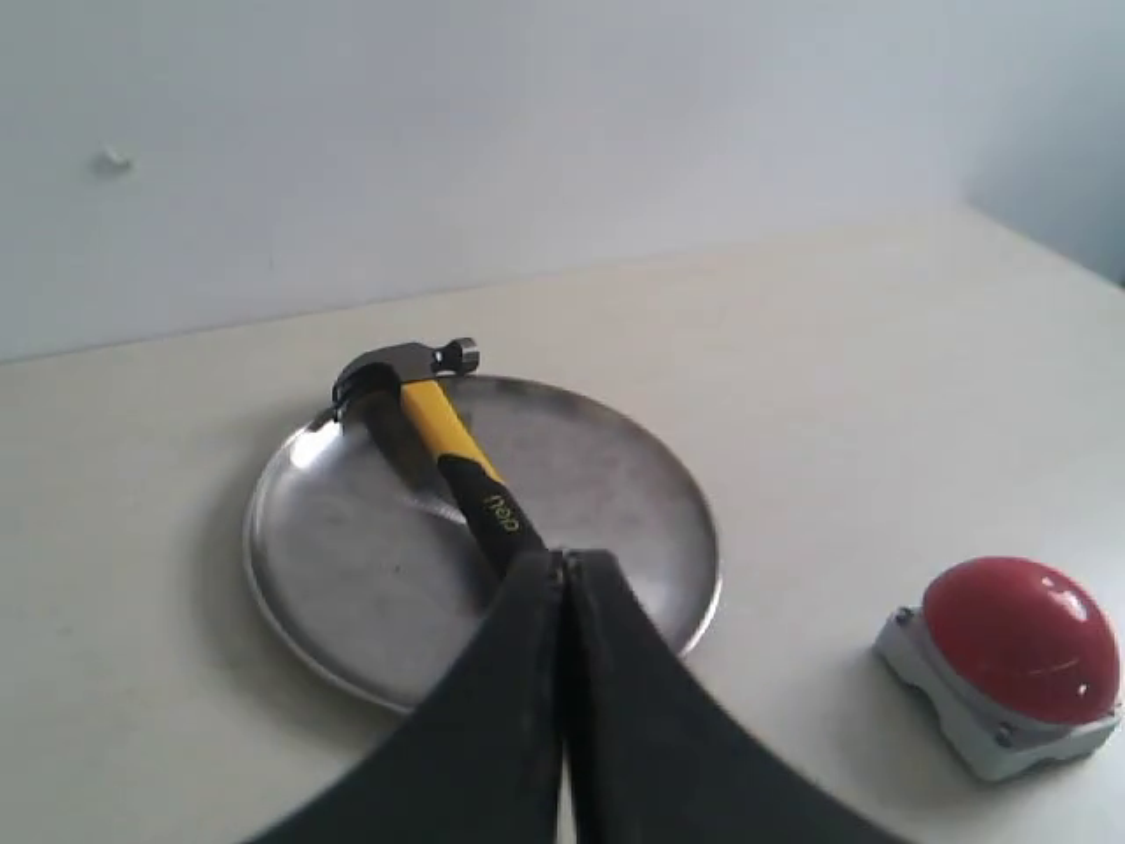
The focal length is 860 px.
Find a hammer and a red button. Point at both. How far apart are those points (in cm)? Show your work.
Hammer: pixel (405, 370), depth: about 53.2 cm
Red button: pixel (1013, 625), depth: about 39.4 cm
Difference across the image: about 32.2 cm
Depth difference = 53.2 - 39.4 = 13.8 cm
Distance = sqrt(difference across the image^2 + depth difference^2) = sqrt(32.2^2 + 13.8^2) = 35.0 cm
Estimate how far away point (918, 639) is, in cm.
41.7
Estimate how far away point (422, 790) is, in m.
0.064
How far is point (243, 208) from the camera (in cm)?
56.9
